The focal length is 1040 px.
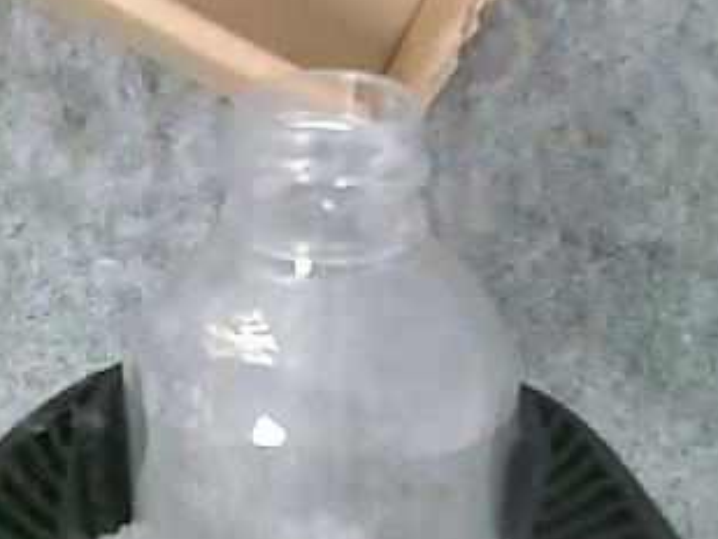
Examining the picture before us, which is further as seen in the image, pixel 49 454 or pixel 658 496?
pixel 658 496

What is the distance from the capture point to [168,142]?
20.3cm

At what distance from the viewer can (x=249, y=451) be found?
0.388 ft

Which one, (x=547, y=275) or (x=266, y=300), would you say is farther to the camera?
(x=547, y=275)

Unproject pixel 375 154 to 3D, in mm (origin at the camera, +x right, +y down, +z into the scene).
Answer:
(2, -13, 121)

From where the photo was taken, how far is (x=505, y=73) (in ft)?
0.691

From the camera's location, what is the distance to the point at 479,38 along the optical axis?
0.210 m

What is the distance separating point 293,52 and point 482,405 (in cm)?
10.2

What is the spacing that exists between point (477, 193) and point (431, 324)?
92 millimetres

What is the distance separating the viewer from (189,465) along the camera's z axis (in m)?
0.120

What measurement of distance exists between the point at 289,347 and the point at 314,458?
0.50 inches

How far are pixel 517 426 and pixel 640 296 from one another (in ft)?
0.318

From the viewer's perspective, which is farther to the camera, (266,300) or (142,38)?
(142,38)

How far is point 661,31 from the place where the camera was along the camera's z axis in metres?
0.214

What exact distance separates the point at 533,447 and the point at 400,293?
0.023 m

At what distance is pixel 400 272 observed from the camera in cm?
12.3

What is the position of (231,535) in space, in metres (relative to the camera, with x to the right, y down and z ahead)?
(-0.015, 0.031, 0.122)

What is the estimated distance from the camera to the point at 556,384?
0.707 feet

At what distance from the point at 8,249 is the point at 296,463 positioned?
107 mm

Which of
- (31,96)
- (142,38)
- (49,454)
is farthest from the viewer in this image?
(31,96)

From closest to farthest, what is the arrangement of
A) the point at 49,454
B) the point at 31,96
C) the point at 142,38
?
the point at 49,454 < the point at 142,38 < the point at 31,96

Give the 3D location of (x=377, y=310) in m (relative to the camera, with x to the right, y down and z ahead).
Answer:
(0.002, 0.005, 0.121)

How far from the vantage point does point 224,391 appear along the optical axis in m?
0.119
